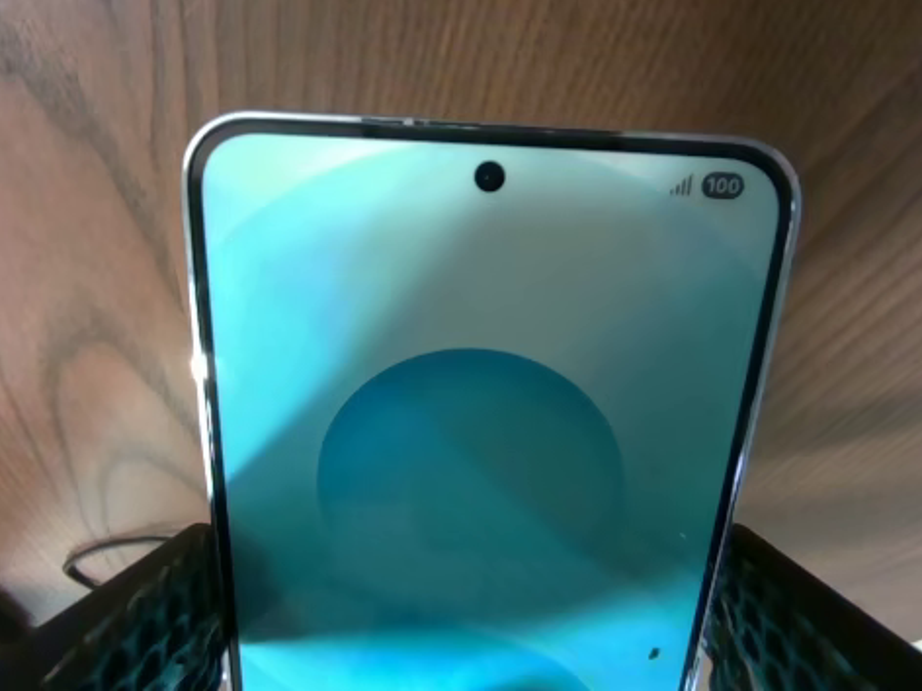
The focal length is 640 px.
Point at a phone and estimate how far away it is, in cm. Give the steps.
Position in the image: (485, 289)
Opposite edges: (200, 402), (756, 402)
Apparent size = 756 - 200 = 556 px
Real size ≈ 7.1 cm
Distance = focal length * real size / apparent size = 640 * 7.1 / 556 = 8.2 cm
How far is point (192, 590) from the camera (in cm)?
8.5
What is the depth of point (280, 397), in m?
0.081
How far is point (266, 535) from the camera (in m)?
0.087
